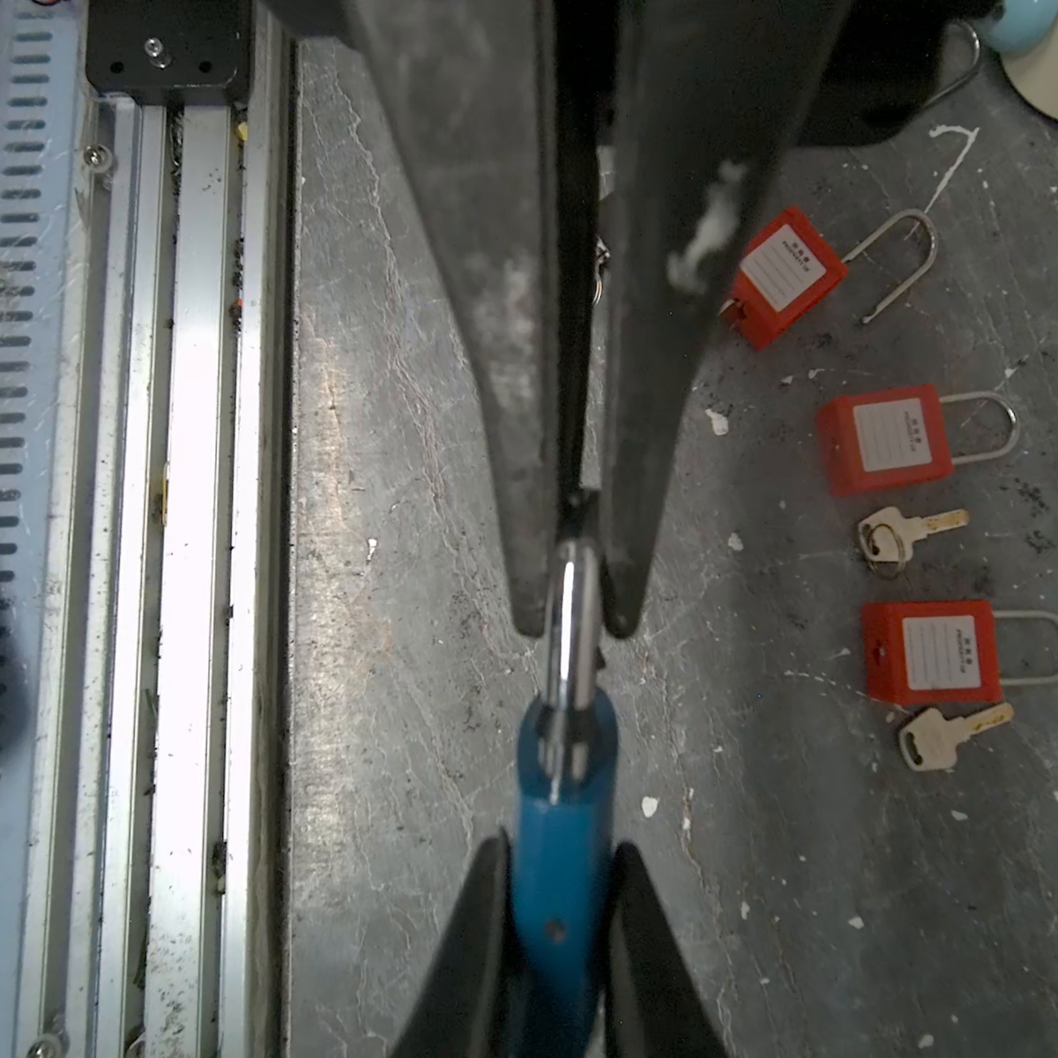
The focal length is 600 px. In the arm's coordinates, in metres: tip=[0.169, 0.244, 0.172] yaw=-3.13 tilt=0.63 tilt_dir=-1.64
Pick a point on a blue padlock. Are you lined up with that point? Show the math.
Blue padlock: pixel (563, 825)
Spot straight below the gripper: (550, 867)
Offset right in the image: about 0.000 m
Offset up in the image: about 0.013 m
Image right, in the arm's axes = (cos(yaw), sin(yaw)) = (cos(-3.13), sin(-3.13)) = (-1.000, -0.012)
Image up, in the arm's axes = (-sin(yaw), cos(yaw)) = (0.012, -1.000)
Move = offset right * image right + offset up * image up = 0.000 * (-1.000, -0.012) + 0.013 * (0.012, -1.000) = (0.000, -0.013) m
New position = tip + move = (0.169, 0.244) + (0.000, -0.013) = (0.169, 0.231) m
Distance to move = sqrt(0.000^2 + (-0.013)^2) = 0.013 m
Lined up (within 0.02 m)? 0.013 < 0.02, so yes
